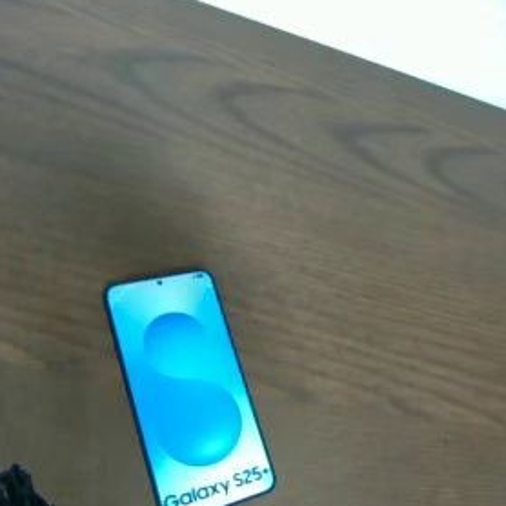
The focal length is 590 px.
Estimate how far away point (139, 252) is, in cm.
40.9
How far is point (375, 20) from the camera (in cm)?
53.7
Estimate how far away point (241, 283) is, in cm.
43.0
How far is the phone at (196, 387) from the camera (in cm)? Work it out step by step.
True span ≈ 7.3 cm
Edges: (131, 407), (243, 374)
Span in the image = √((243 − 131)² + (407 − 374)²) = 117 px
Distance from the camera = focal length × true span / span in the image = 590 × 7.3 / 117 = 36.8 cm
